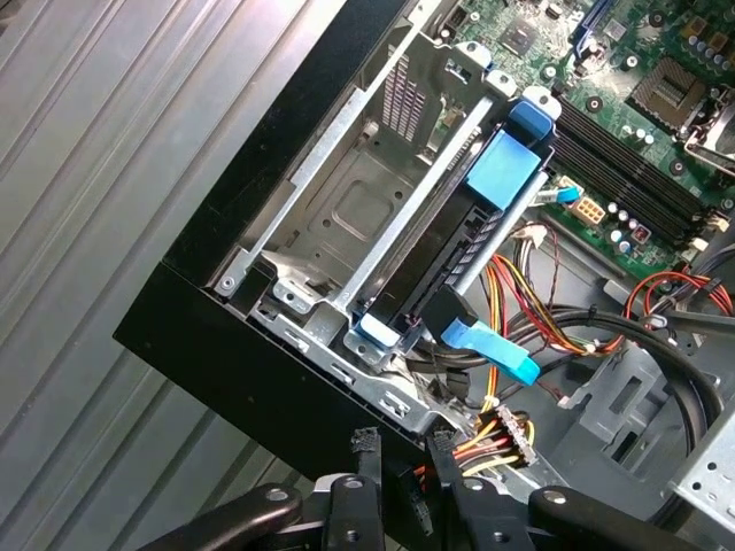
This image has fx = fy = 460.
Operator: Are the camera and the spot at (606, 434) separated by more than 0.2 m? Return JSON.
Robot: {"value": true}
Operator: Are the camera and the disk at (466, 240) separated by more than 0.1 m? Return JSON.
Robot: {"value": true}
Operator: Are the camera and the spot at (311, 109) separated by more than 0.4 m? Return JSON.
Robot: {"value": false}
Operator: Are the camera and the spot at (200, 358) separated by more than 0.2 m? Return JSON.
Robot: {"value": false}
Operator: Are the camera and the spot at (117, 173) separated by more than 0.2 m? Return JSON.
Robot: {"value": true}
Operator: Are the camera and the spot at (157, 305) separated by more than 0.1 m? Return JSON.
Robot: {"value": true}
